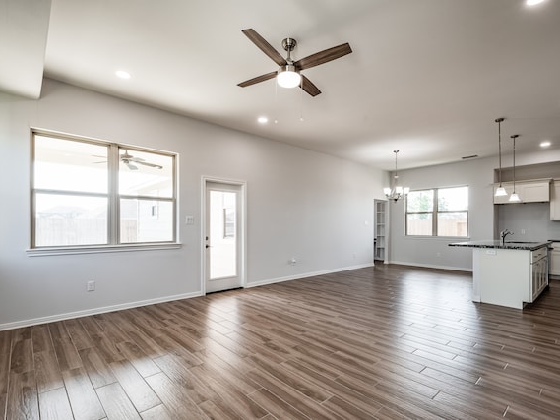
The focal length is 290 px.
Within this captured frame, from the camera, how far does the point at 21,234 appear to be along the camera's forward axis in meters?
3.54

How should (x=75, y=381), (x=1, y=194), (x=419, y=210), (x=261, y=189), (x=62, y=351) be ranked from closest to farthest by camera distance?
(x=75, y=381), (x=62, y=351), (x=1, y=194), (x=261, y=189), (x=419, y=210)

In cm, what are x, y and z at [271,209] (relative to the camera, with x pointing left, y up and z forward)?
(18, 2, 612)

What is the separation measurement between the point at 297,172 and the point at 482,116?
363 cm

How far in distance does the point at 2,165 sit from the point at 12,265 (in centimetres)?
118

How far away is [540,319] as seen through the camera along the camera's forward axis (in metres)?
3.78

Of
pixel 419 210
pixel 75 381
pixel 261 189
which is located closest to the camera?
pixel 75 381

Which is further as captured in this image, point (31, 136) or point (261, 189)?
point (261, 189)

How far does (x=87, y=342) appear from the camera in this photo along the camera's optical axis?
10.1 feet

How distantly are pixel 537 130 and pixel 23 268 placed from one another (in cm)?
843

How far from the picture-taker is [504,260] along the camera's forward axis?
4405 mm

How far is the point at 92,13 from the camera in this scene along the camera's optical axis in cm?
253

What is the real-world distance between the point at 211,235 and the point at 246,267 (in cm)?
98

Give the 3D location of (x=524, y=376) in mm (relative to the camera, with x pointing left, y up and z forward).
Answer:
(-2047, -1392, 2350)

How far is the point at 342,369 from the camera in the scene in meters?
2.49

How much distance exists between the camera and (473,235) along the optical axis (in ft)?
25.2

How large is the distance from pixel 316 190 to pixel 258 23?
4810mm

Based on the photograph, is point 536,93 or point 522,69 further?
point 536,93

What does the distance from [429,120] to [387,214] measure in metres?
4.91

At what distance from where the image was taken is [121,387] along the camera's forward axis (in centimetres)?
225

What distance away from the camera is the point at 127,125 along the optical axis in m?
4.34

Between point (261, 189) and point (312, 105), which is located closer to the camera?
point (312, 105)

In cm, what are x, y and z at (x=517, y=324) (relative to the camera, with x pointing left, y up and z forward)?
(-303, -146, 358)
